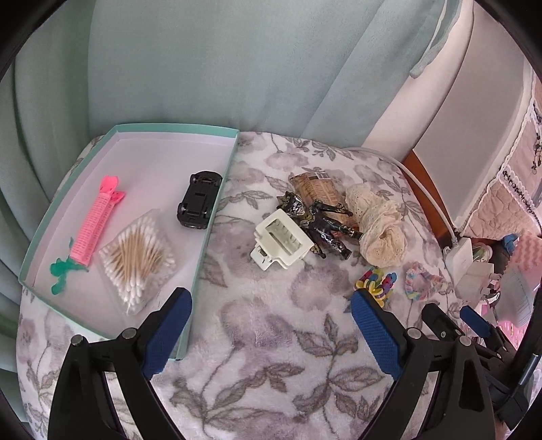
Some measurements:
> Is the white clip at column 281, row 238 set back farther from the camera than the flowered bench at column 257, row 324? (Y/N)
Y
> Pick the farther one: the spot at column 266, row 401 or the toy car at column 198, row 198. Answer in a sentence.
I think the toy car at column 198, row 198.
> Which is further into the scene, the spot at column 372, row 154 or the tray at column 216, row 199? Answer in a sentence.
I think the spot at column 372, row 154.
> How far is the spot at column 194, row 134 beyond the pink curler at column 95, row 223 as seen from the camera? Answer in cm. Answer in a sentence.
The gap is 11.8 cm.
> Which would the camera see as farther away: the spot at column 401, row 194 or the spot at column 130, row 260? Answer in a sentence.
The more distant is the spot at column 401, row 194.
